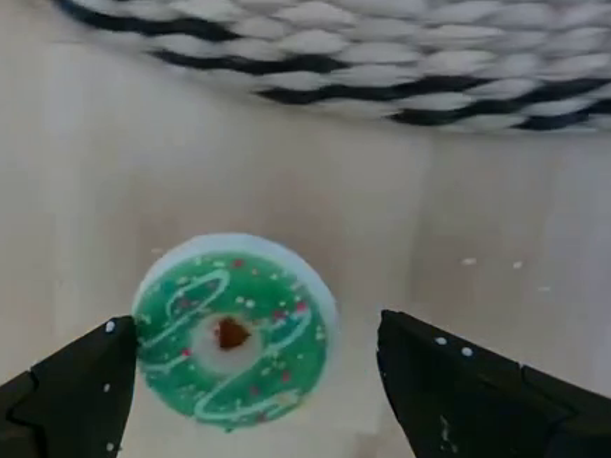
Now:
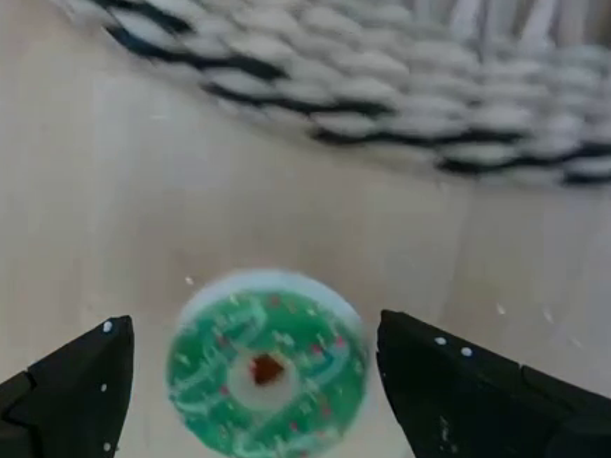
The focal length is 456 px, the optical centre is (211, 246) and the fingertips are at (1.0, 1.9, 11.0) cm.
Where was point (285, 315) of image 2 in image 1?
[248, 279]
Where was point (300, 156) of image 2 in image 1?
[255, 116]
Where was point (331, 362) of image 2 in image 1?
[293, 326]
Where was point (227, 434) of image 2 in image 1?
[189, 396]
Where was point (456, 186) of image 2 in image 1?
[415, 137]
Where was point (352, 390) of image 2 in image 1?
[312, 355]
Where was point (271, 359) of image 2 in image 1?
[234, 322]
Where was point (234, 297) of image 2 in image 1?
[197, 259]
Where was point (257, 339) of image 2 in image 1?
[220, 302]
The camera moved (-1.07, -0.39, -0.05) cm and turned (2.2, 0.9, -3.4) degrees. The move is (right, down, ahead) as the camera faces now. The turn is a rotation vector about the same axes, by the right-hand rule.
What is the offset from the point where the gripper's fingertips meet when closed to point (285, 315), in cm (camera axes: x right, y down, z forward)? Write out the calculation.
Same point in image 1: (248, 279)
Lens distortion: small
Without the rotation = (248, 279) rotated by (-2.2, -0.9, 3.4) degrees = (238, 299)
Parallax in x = 238 - 285 = -47 px
Pixels from centre = 238 - 211 = 27 px
Depth = (focal length × move right - pixels from centre × move ahead) / parallax = (456 × (-1.07) - 27 × (-0.05)) / (-47) = (-487.92 - (-1.35)) / (-47) = -486.57 / (-47) = 10.4 cm
Right of the camera = (x - centre x) × depth / focal length = (285 - 211) × 10.4 / 456 = 1.7 cm
Down from the camera = (y - centre y) × depth / focal length = (315 - 246) × 10.4 / 456 = 1.6 cm
Offset = (right, down, depth) - fingertips = (1.7, 1.6, 10.4) - (1.0, 1.9, 11.0) = (0.7, -0.3, -0.6) cm
Between the fingers? yes
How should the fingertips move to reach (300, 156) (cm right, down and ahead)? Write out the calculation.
Same point in image 1: (255, 116)
Lens distortion: small
Without the rotation = (255, 116) rotated by (-2.2, -0.9, 3.4) degrees = (254, 137)
Parallax in x = 254 - 300 = -46 px
Pixels from centre = 254 - 211 = 43 px
Depth = (focal length × move right - pixels from centre × move ahead) / parallax = (456 × (-1.07) - 43 × (-0.05)) / (-46) = (-487.92 - (-2.15)) / (-46) = -485.77 / (-46) = 10.6 cm
Right of the camera = (x - centre x) × depth / focal length = (300 - 211) × 10.6 / 456 = 2.1 cm
Down from the camera = (y - centre y) × depth / focal length = (156 - 246) × 10.6 / 456 = -2.1 cm
Offset = (right, down, depth) - fingertips = (2.1, -2.1, 10.6) - (1.0, 1.9, 11.0) = (1.1, -4.0, -0.4) cm
Between the fingers? no
